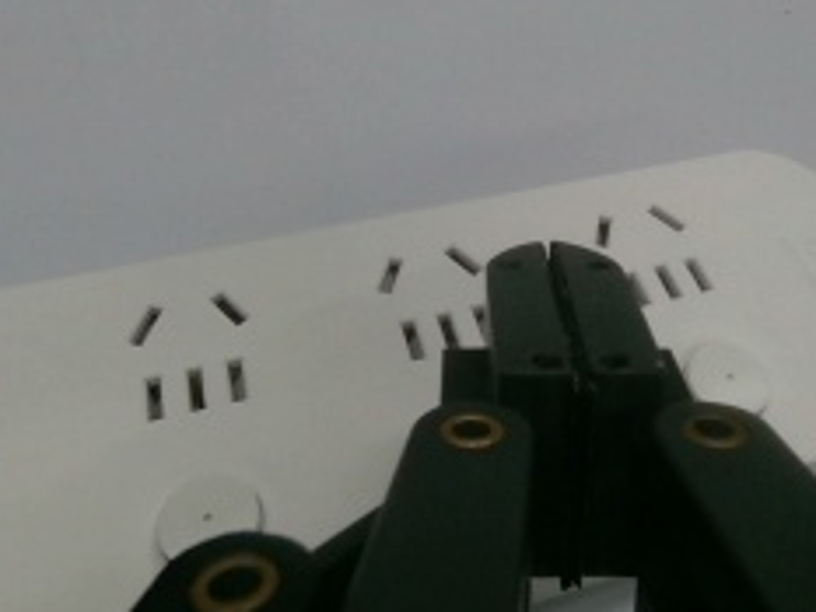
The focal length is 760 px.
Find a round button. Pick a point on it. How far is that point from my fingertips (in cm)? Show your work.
Where the fingertips would meet: at (534, 316), depth ≈ 11.4 cm
Round button: at (215, 505), depth ≈ 10.7 cm
Ahead = object depth - fingertip depth = 10.7 - 11.4 = -0.7 cm
Right of the fingertips ≈ -4.6 cm
Down from the fingertips ≈ 2.6 cm
Straight-line distance = sqrt(ahead^2 + right^2 + down^2) = sqrt((-0.7)^2 + (-4.6)^2 + 2.6^2) = 5.3 cm
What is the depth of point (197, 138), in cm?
20.0
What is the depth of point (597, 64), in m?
0.228
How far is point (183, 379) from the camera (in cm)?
12.1
